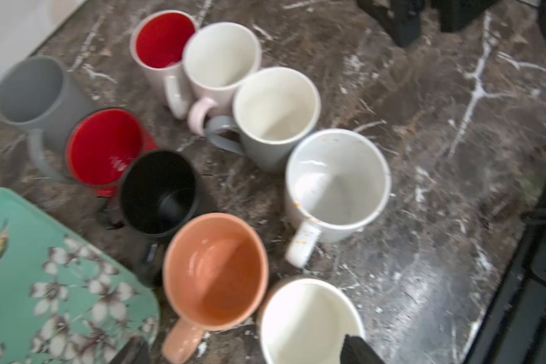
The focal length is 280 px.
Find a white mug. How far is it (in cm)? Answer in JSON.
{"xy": [338, 178], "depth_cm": 33.5}
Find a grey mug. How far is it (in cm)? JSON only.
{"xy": [27, 94], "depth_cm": 30.9}
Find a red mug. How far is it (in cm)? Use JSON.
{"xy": [110, 139], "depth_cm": 33.2}
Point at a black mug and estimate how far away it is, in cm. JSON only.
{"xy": [165, 197], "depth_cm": 34.5}
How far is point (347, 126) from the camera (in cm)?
36.3
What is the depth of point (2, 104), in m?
0.288
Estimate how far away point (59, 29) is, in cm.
48.6
